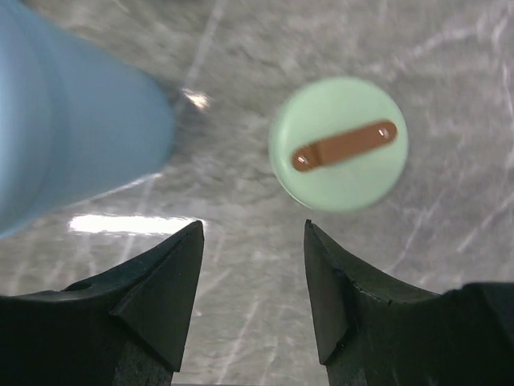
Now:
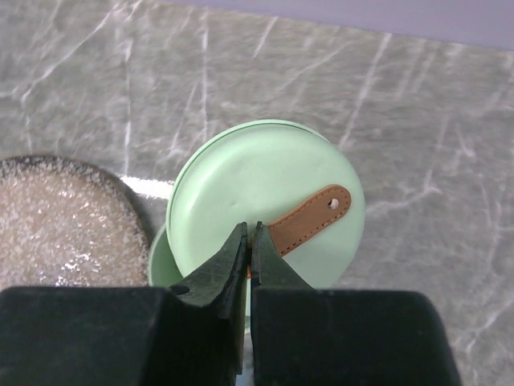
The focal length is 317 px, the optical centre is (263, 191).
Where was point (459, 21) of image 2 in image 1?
out of view
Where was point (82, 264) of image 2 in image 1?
out of view
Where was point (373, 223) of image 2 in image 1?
out of view
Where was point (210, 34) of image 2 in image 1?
out of view
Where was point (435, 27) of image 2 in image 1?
out of view
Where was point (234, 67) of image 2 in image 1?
out of view
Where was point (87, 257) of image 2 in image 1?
out of view
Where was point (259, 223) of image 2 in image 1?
moved
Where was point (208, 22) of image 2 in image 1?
out of view
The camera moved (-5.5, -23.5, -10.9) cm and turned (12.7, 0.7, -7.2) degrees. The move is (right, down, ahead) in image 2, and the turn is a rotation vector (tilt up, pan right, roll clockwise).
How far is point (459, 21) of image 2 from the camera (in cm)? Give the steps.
Match in image 1: out of view, so can't triangulate
Estimated depth ≈ 37.7 cm
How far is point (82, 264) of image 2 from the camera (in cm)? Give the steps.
Match in image 1: out of view, so can't triangulate
Estimated depth ≈ 37.9 cm
